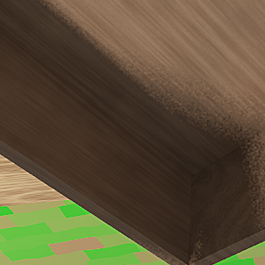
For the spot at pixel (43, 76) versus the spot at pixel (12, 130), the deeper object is the spot at pixel (43, 76).
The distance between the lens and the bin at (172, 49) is 193 millimeters.
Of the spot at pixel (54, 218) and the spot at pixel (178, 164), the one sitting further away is the spot at pixel (54, 218).
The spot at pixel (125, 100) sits 217 millimeters from the camera.
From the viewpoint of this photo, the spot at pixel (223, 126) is 218 millimeters away.
